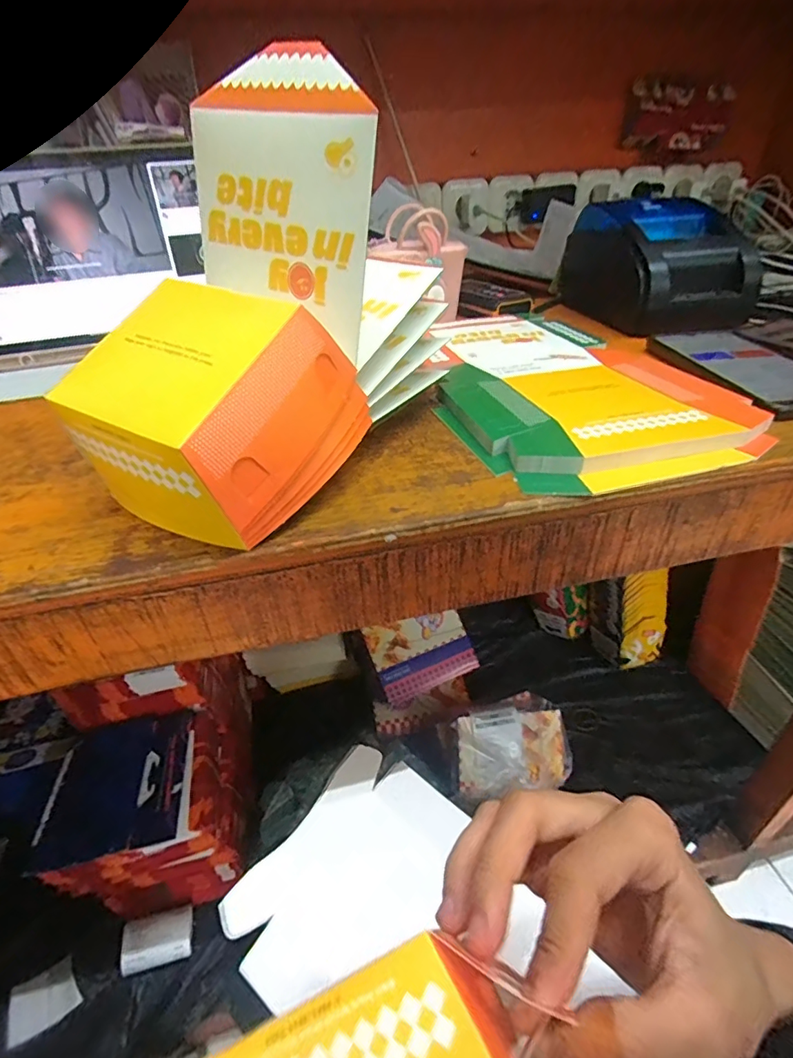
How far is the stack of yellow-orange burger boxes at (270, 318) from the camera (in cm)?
25.4
